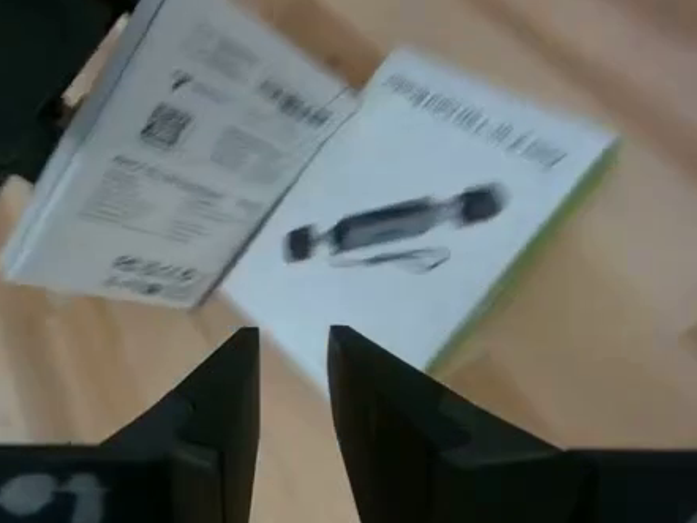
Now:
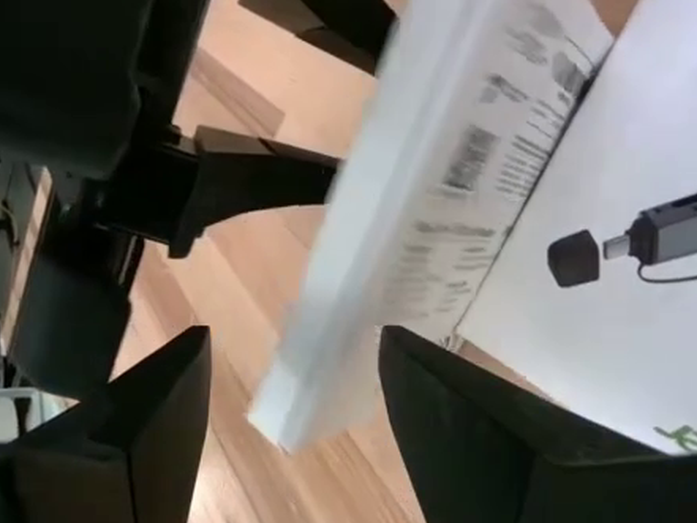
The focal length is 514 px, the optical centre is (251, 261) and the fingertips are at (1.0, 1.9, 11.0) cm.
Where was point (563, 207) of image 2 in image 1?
[307, 204]
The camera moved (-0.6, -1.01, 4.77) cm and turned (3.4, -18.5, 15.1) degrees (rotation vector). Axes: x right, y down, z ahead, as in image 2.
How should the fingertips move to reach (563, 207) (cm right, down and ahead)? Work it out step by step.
Match in image 1: (307, 204)
Lens distortion: small
Without the rotation = (307, 204) rotated by (-3.4, 18.5, -15.1) degrees = (470, 194)
Disparity in x = 470 − 563 = -93 px
Pixels from centre = 470 − 251 = 219 px
Depth = (focal length × move right − pixels from centre × move ahead) ÷ disparity = (514 × (-0.6) − 219 × 4.77) ÷ (-93) = (-308.4 − 1044.63) ÷ (-93) = -1353.03 ÷ (-93) = 14.5 cm
Right of the camera = (x − centre x) × depth ÷ focal length = (563 − 251) × 14.5 ÷ 514 = 8.8 cm
Down from the camera = (y − centre y) × depth ÷ focal length = (207 − 261) × 14.5 ÷ 514 = -1.5 cm
From the fingertips = (right, down, depth) − fingertips = (8.8, -1.5, 14.5) − (1.0, 1.9, 11.0) = (7.8, -3.4, 3.5) cm
Between the fingers? no
